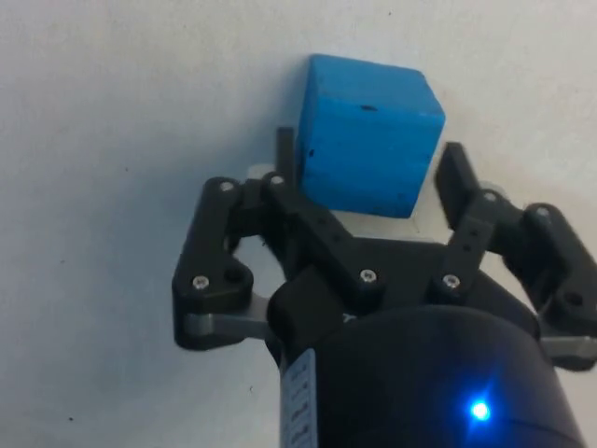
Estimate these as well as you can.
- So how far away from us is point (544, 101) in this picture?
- 26.6 centimetres
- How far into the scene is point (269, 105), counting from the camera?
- 26.7 centimetres
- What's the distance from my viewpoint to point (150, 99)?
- 26.6 centimetres
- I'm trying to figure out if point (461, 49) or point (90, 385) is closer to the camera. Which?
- point (461, 49)
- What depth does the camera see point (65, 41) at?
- 25.0 centimetres
